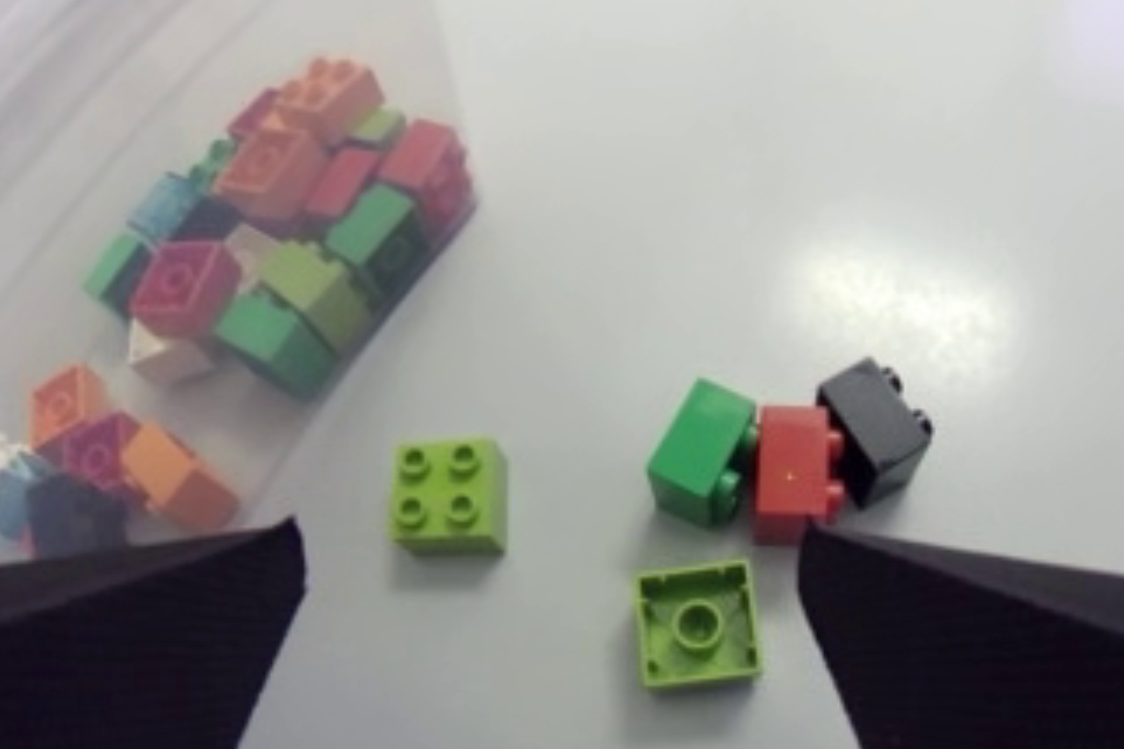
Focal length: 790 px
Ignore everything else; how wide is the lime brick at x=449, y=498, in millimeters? about 35 millimeters
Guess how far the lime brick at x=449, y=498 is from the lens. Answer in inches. about 9.1 inches
